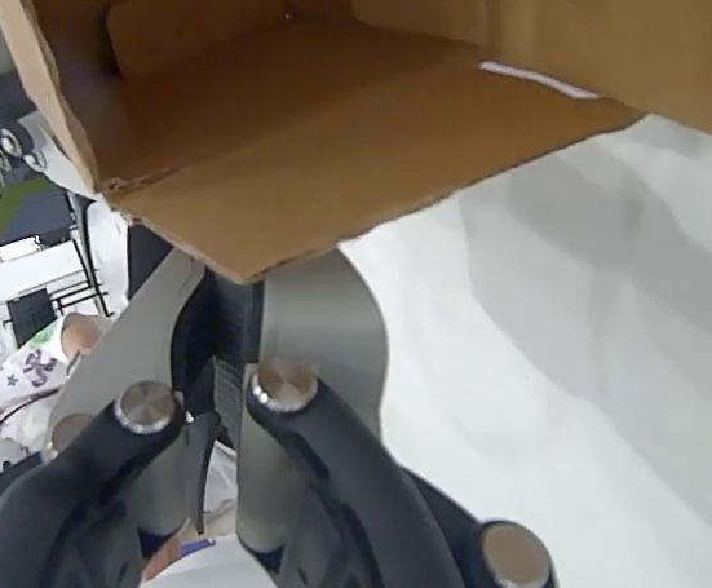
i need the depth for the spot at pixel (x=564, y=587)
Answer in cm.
18.0 centimeters
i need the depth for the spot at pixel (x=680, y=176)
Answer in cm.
9.5 centimeters
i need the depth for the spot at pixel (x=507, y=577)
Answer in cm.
7.3 centimeters
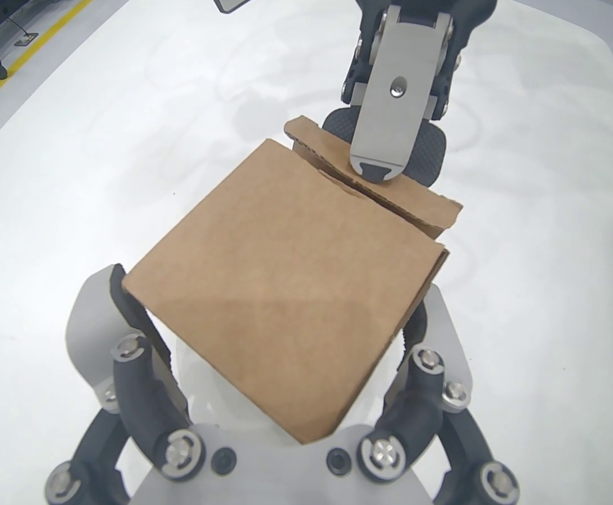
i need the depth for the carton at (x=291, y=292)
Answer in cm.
9.1 centimeters
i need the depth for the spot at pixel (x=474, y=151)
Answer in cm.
23.4 centimeters
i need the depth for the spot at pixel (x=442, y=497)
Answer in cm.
6.4 centimeters
